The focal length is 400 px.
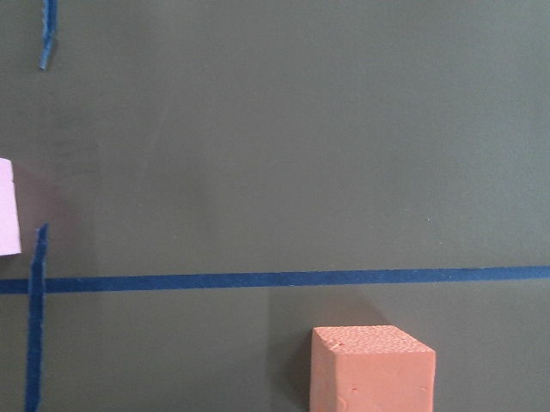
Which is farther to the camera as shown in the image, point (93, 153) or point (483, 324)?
point (483, 324)

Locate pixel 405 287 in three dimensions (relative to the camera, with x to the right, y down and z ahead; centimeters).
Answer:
(9.3, 5.7, 28.7)

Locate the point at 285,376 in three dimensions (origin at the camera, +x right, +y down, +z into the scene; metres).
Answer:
(0.007, 0.115, 0.273)

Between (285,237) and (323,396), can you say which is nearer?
(323,396)

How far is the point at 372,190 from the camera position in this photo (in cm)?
28.8

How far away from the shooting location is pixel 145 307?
0.870 ft

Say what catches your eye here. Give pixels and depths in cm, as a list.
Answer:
- orange block [374,370]: 21.8 cm

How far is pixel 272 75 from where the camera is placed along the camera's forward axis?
284 mm

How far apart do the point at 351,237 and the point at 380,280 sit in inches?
1.46

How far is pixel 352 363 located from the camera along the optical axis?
0.716 feet

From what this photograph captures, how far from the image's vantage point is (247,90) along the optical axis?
281mm

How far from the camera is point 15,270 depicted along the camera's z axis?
10.10 inches

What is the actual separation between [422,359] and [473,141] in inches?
6.65

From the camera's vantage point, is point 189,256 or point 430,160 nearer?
point 189,256

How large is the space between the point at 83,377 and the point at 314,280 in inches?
6.44

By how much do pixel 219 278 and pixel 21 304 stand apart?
127 mm

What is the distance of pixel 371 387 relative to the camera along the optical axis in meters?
0.217

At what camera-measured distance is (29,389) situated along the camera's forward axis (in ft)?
0.832
